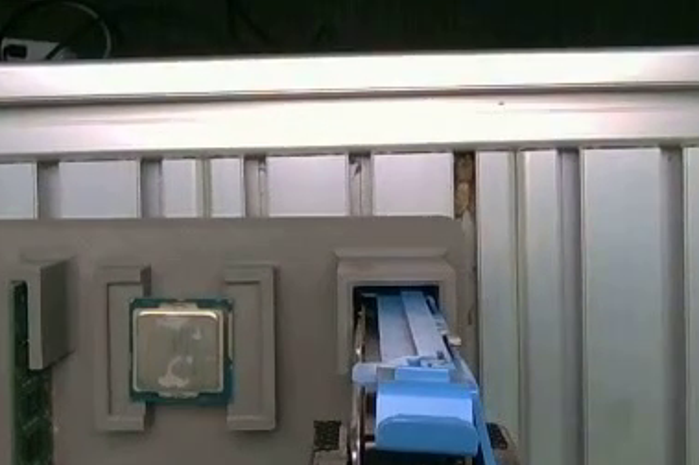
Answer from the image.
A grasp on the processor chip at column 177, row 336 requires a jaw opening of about 35 mm.
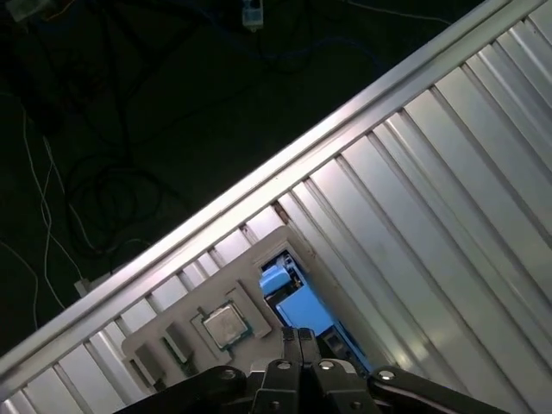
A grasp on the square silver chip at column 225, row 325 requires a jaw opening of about 34 mm.
